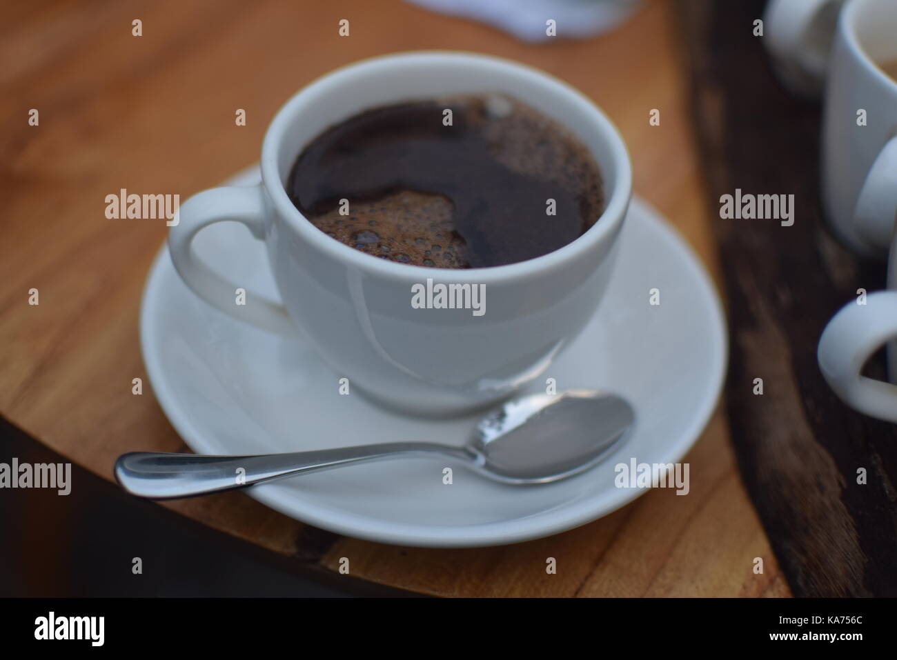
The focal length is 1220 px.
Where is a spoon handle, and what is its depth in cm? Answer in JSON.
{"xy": [245, 469], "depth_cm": 28.9}
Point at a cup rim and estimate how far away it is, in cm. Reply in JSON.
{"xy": [449, 274], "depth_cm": 28.1}
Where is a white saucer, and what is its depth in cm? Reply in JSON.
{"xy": [409, 492], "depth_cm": 31.1}
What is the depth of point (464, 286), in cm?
28.3
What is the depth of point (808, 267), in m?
0.37
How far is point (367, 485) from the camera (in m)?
0.31
